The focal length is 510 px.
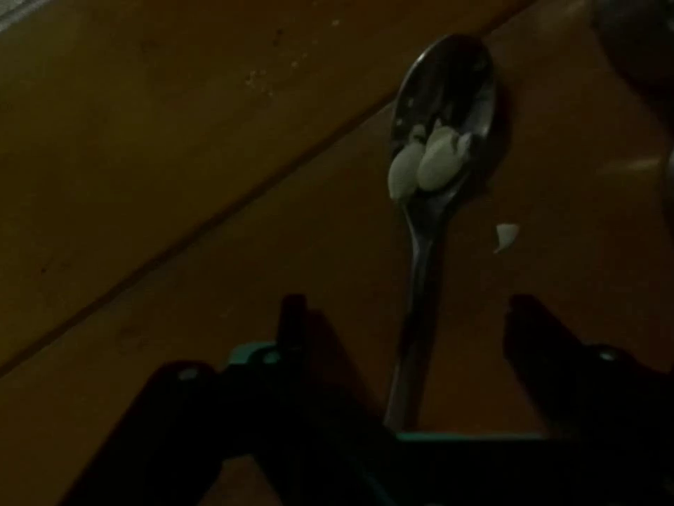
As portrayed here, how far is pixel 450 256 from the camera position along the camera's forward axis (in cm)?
18.0

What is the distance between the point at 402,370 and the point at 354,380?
0.057 ft

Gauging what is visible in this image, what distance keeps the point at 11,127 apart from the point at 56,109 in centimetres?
1.4

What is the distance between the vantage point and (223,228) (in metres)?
0.161

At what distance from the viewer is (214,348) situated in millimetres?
161

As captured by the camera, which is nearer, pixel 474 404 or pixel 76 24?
pixel 76 24

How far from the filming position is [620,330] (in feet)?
0.643

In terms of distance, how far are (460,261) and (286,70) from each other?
0.284 feet

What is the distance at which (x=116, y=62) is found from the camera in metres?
0.154

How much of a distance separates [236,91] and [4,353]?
105mm

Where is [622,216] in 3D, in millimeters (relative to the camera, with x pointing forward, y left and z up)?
(194, -105, 14)

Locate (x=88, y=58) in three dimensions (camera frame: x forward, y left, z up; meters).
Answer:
(0.152, 0.075, 0.058)

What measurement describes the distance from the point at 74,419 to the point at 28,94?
0.322ft

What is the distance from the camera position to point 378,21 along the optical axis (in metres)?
0.171

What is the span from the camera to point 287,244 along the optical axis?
166 millimetres

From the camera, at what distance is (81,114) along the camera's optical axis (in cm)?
15.2

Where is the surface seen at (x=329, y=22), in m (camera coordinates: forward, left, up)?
(0.168, 0.003, 0.075)

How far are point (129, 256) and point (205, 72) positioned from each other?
2.43 inches

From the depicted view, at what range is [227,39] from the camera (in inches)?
6.33

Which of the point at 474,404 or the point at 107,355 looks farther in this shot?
the point at 474,404

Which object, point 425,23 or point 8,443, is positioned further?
point 425,23
